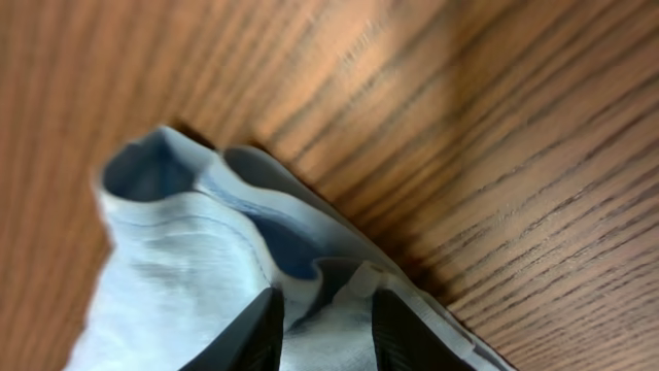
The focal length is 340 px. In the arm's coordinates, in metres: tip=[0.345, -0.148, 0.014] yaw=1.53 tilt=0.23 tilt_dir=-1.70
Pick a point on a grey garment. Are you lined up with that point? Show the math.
Grey garment: at (222, 231)
Spot straight below the gripper: (331, 290)
Gap right in the image ≈ -0.033 m
Gap up in the image ≈ 0.017 m
Image right, in the arm's axes = (cos(yaw), sin(yaw)) = (cos(1.53), sin(1.53)) = (0.041, 0.999)
Image up, in the arm's axes = (-sin(yaw), cos(yaw)) = (-0.999, 0.041)
Move = gap right × image right + gap up × image up = -0.033 × (0.041, 0.999) + 0.017 × (-0.999, 0.041) = (-0.018, -0.032) m
Goal = tip + move = (0.345, -0.148) + (-0.018, -0.032) = (0.327, -0.180) m
Distance to move = √((-0.018)² + (-0.032)²) = 0.037 m
Lined up (within 0.02 m)? 0.037 ≥ 0.02, so no
